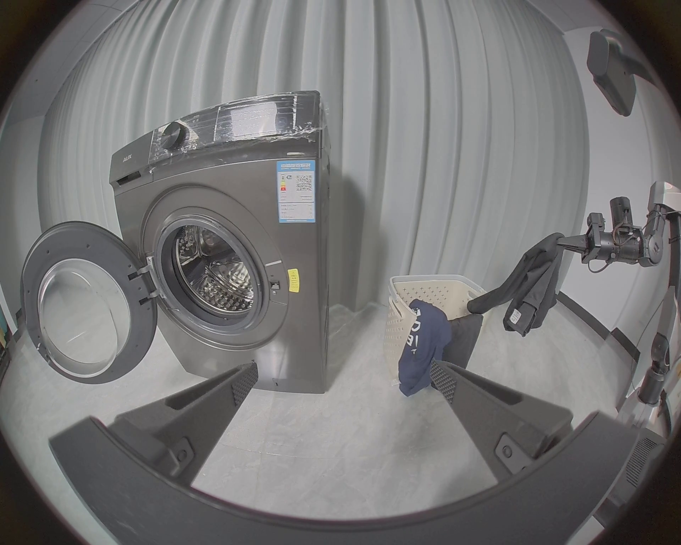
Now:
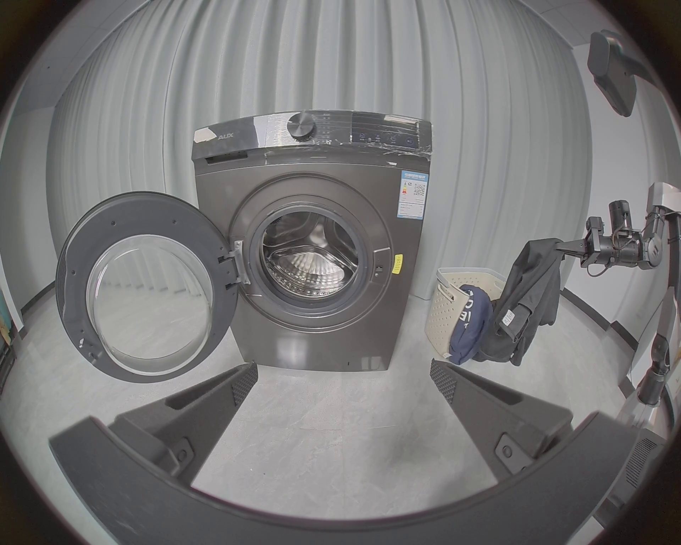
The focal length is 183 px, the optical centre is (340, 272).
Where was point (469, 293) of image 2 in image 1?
[417, 312]
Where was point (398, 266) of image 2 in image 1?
[296, 283]
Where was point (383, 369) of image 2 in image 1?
[319, 391]
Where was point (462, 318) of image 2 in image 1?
[409, 343]
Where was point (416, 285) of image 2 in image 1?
[381, 292]
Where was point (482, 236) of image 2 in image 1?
[458, 237]
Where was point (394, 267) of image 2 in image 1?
[291, 284]
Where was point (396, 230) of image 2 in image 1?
[282, 239]
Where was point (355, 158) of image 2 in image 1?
[223, 158]
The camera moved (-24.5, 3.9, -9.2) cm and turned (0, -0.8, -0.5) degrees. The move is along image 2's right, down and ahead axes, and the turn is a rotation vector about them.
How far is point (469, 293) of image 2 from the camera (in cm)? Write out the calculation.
In image 1: (417, 312)
Lens distortion: too large to triangulate
Estimated depth ~ 57.7 cm
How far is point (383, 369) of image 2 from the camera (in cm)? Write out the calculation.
In image 1: (319, 391)
Lens distortion: too large to triangulate
Estimated depth ~ 67.7 cm
